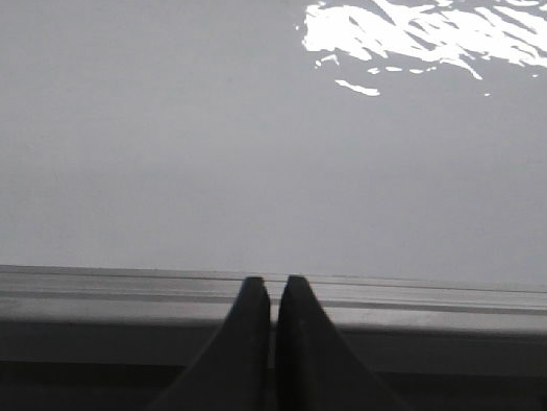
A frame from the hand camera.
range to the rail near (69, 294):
178 millimetres.
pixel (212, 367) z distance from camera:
78 millimetres.
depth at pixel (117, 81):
201 millimetres.
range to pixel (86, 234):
193 millimetres.
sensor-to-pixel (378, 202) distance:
198 millimetres.
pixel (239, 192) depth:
197 millimetres.
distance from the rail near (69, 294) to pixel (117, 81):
82 millimetres.
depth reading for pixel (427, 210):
198 millimetres.
